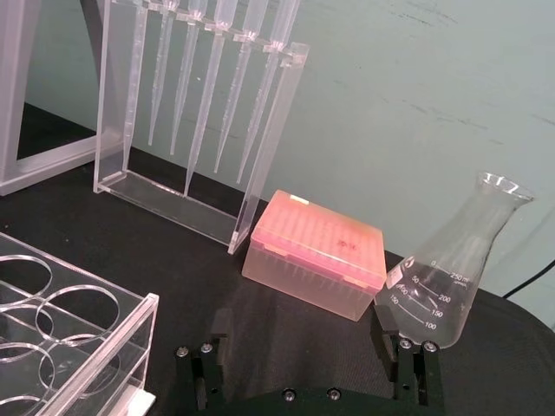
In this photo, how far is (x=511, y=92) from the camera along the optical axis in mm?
552

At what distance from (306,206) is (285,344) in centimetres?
13.5

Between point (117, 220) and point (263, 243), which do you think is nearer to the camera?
point (263, 243)

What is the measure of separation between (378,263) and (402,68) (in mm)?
429

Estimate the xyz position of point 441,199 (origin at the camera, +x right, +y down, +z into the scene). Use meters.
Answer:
(0.318, -0.017, 0.655)

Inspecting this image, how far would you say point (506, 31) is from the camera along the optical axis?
1.712 feet

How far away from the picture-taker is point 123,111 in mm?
314

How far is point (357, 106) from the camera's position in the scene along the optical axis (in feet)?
2.054

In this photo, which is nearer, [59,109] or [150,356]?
[150,356]

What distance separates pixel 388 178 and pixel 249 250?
45.6cm

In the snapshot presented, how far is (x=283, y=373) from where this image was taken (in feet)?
0.768

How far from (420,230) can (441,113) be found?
9.22 inches

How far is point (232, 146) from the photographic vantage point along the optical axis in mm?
751

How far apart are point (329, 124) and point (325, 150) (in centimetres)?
5.2

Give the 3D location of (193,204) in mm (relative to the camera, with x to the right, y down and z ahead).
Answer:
(-90, -4, 370)

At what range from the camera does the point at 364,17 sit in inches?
22.28

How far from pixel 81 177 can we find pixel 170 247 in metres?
0.137

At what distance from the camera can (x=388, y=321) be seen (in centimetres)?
14.9

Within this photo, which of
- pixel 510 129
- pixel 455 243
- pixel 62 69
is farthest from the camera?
pixel 62 69

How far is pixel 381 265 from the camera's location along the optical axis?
0.288 meters

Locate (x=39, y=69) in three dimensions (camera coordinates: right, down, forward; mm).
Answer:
(-566, -332, 807)

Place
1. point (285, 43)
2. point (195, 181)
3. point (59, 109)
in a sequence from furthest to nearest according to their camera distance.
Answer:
point (59, 109) > point (195, 181) > point (285, 43)

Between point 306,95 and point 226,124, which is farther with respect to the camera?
point 306,95
